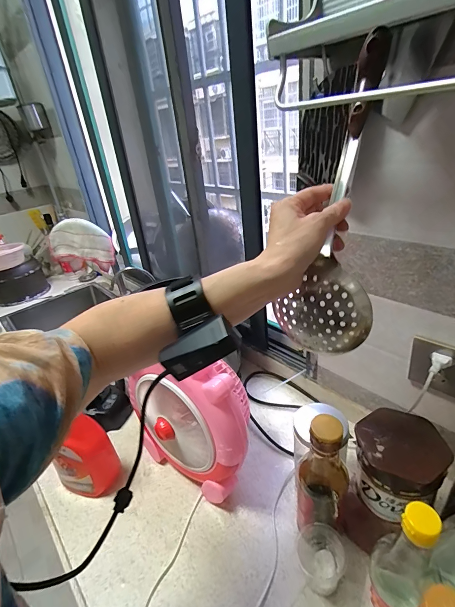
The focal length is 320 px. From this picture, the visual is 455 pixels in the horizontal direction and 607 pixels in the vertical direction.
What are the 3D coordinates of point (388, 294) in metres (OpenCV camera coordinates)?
(0.257, -0.014, 0.518)

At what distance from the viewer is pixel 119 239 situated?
54.81 inches

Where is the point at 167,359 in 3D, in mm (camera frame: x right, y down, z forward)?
(-52, 49, 281)

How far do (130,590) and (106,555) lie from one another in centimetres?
6.7

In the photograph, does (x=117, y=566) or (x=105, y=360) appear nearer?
(x=105, y=360)

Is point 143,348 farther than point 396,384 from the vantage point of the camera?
No

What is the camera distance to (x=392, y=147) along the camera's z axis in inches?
16.86

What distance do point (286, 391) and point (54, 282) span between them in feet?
4.243

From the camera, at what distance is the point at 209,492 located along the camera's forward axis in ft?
1.927

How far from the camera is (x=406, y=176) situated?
435 millimetres

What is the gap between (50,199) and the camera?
1618 millimetres

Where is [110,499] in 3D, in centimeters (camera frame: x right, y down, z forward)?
(-21.8, 36.3, 60.2)

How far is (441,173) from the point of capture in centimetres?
40.4

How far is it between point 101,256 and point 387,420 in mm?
929

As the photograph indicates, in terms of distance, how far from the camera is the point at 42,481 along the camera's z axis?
0.642 metres

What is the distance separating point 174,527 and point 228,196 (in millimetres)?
995

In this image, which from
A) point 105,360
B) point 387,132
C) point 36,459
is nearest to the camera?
point 36,459

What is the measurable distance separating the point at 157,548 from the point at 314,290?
1.600ft

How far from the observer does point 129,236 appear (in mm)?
1530

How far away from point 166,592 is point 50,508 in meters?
0.270

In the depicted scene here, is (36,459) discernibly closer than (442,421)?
Yes

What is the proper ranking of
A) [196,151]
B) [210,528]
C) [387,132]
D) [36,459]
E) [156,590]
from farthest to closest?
[196,151] → [210,528] → [156,590] → [387,132] → [36,459]

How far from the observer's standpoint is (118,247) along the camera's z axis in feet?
4.731
